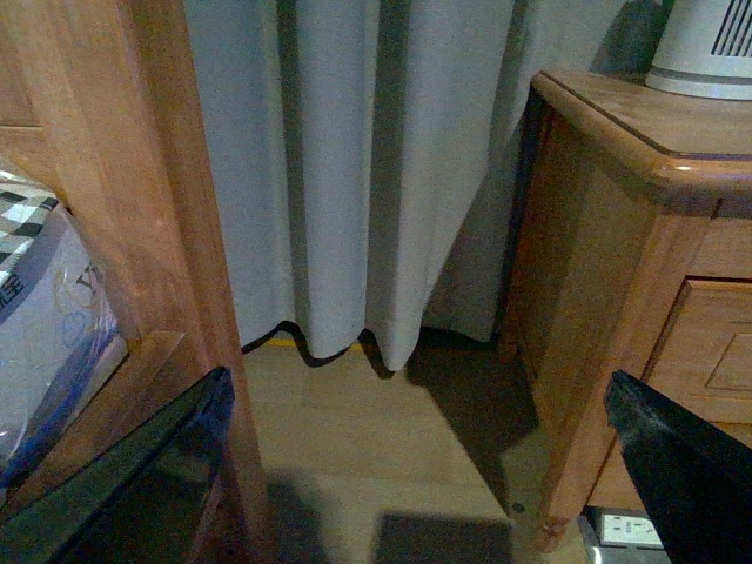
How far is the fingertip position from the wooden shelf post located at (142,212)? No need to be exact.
Roughly 10 in.
